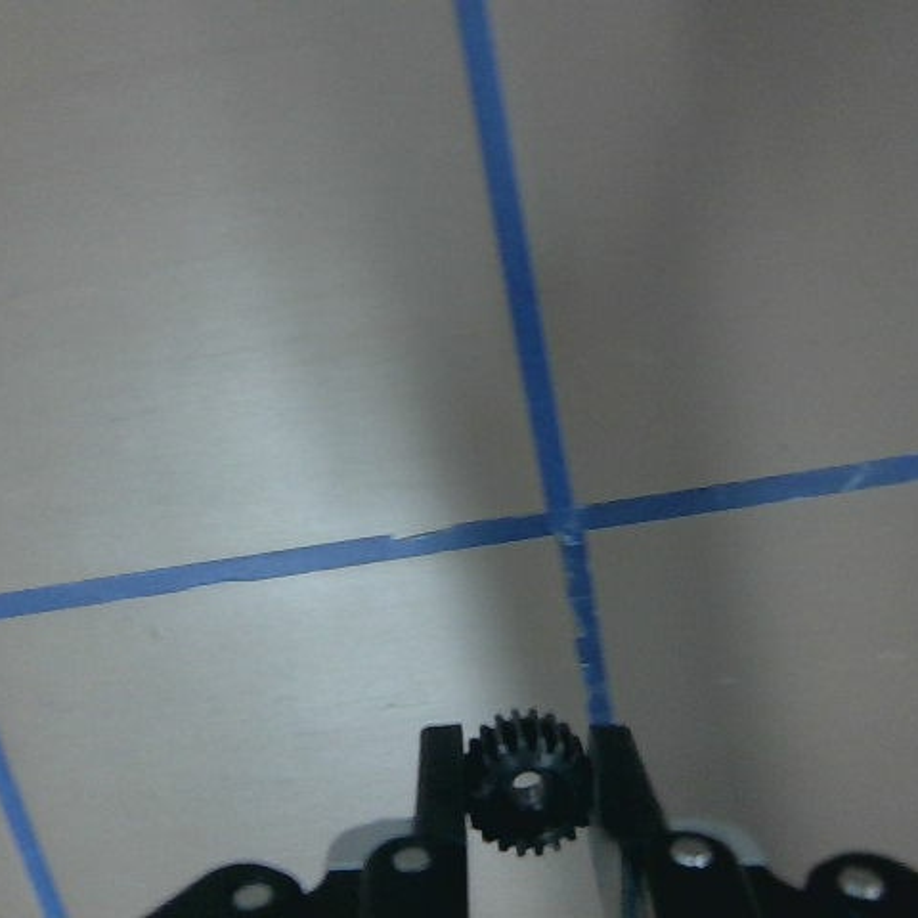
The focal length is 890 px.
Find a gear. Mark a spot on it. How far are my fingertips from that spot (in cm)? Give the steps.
Where the fingertips would meet: at (525, 780), depth ≈ 16.0 cm
Gear: at (524, 769), depth ≈ 14.2 cm
Ahead = object depth − fingertip depth = 14.2 − 16.0 = -1.8 cm
Right of the fingertips ≈ -0.1 cm
Down from the fingertips ≈ -0.8 cm
Straight-line distance = √(ahead² + right² + down²) = √((-1.8)² + (-0.1)² + (-0.8)²) = 2.0 cm
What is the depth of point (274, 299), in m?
0.299
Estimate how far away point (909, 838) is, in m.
0.356
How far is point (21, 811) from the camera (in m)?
0.359
